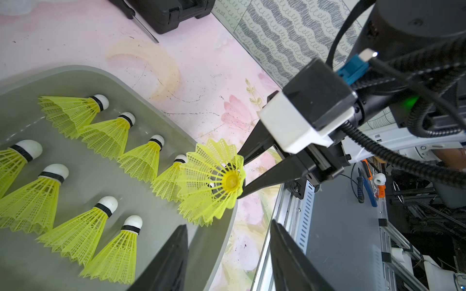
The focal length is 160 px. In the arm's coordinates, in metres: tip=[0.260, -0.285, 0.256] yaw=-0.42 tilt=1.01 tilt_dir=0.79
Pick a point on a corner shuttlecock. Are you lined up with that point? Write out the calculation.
Corner shuttlecock: at (71, 112)
Going straight down, the gripper lands at: (163, 228)
Gap right in the picture: about -0.153 m
Gap up in the picture: about 0.139 m
Picture right, in the arm's axes = (cos(yaw), sin(yaw)) = (cos(-0.42), sin(-0.42)) = (0.913, -0.408)
Picture up, in the arm's axes = (-sin(yaw), cos(yaw)) = (0.408, 0.913)
Move = gap right * picture right + gap up * picture up = -0.153 * (0.913, -0.408) + 0.139 * (0.408, 0.913) = (-0.083, 0.189) m
Target = tip + move = (0.260, -0.285) + (-0.083, 0.189) = (0.177, -0.096) m
Length of the move = sqrt((-0.083)^2 + 0.189^2) = 0.206 m
Lined up (within 0.02 m)? 0.206 >= 0.02, so no
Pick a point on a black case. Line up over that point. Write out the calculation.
Black case: at (164, 13)
Going straight down, the gripper lands at: (163, 228)
Gap right in the picture: about -0.076 m
Gap up in the picture: about 0.410 m
Picture right, in the arm's axes = (cos(yaw), sin(yaw)) = (cos(-0.42), sin(-0.42)) = (0.913, -0.408)
Picture up, in the arm's axes = (-sin(yaw), cos(yaw)) = (0.408, 0.913)
Move = gap right * picture right + gap up * picture up = -0.076 * (0.913, -0.408) + 0.410 * (0.408, 0.913) = (0.098, 0.405) m
Target = tip + move = (0.260, -0.285) + (0.098, 0.405) = (0.358, 0.120) m
Length of the move = sqrt(0.098^2 + 0.405^2) = 0.417 m
Lined up to begin with (within 0.02 m)? 0.417 >= 0.02, so no
